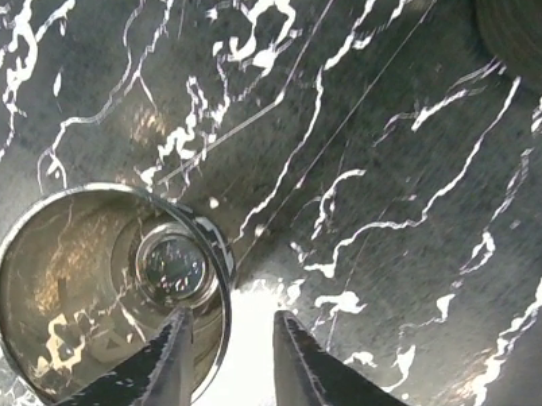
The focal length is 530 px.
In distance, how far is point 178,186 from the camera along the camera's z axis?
270 millimetres

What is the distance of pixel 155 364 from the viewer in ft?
0.319

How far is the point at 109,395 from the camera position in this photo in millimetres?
83

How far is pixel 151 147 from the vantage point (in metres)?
0.271

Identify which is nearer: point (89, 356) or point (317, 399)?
point (317, 399)

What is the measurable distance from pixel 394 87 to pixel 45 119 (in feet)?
0.584

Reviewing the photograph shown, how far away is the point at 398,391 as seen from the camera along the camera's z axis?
264mm

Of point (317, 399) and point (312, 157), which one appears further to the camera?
point (312, 157)

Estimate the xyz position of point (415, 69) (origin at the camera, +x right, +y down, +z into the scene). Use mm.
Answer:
(67, -62, 257)

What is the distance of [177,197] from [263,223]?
0.046m

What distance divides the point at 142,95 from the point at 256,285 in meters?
0.113

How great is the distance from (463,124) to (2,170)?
0.237 metres

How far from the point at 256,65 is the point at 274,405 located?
0.568ft

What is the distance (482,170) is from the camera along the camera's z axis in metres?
0.256

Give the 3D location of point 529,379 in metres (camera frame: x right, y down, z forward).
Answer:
(0.126, 0.086, 0.257)

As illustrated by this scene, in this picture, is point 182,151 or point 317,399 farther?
point 182,151

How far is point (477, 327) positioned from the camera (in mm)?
259

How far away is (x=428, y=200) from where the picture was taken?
0.849ft

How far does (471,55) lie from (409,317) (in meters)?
0.126

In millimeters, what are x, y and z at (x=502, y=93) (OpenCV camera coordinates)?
(106, -50, 254)

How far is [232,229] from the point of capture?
268 mm
